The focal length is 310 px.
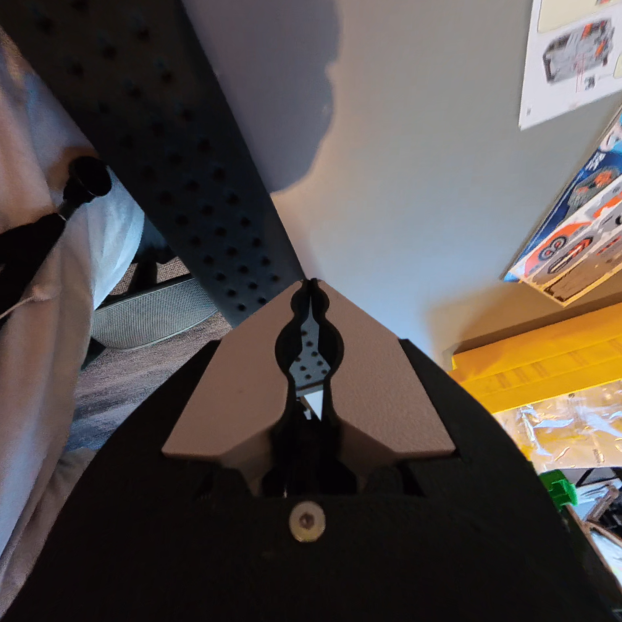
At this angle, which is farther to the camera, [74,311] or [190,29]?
[74,311]

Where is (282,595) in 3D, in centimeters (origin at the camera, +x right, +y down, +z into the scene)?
(-0.4, 3.9, 4.3)

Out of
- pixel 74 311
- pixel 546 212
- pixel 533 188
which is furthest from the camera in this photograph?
pixel 546 212

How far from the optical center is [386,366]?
86mm

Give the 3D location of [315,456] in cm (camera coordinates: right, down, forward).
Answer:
(1.0, 26.7, 56.9)

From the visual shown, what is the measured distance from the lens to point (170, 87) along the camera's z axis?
0.641ft

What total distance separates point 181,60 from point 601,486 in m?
1.405

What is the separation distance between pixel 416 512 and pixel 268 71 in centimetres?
26.0

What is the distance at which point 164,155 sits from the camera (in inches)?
8.72

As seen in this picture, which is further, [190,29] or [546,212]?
[546,212]

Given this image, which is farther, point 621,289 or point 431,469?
point 621,289

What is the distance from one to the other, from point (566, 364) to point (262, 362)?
0.450m

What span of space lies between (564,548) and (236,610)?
2.06 inches

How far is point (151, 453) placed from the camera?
0.213 ft

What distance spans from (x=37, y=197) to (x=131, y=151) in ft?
0.237

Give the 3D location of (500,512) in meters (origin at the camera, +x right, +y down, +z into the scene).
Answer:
(0.034, 0.036, 0.055)

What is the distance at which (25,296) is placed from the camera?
20.3 centimetres

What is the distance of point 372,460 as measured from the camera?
67 millimetres

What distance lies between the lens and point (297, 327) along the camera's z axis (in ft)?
0.357

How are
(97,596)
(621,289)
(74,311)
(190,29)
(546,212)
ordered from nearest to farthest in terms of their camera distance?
1. (97,596)
2. (190,29)
3. (74,311)
4. (546,212)
5. (621,289)

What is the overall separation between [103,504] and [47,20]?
0.251 metres

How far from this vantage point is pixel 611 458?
448 mm

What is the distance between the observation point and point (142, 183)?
232mm
